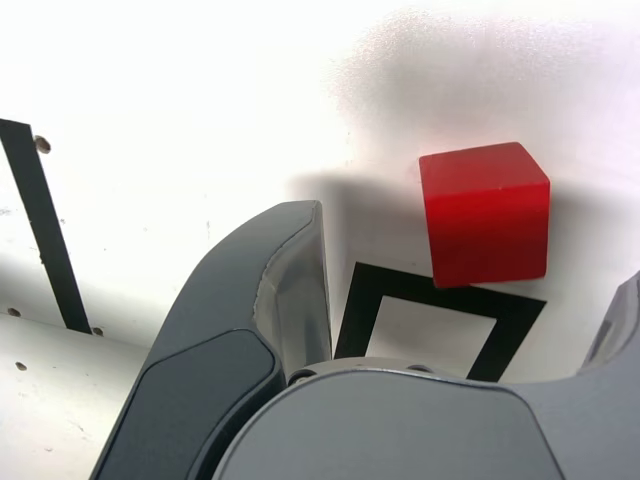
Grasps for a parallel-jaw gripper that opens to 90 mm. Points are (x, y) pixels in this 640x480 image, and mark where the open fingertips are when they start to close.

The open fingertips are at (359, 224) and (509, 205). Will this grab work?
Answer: No

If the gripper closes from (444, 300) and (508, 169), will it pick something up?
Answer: No

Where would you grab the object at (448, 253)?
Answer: [[397, 211], [557, 188]]

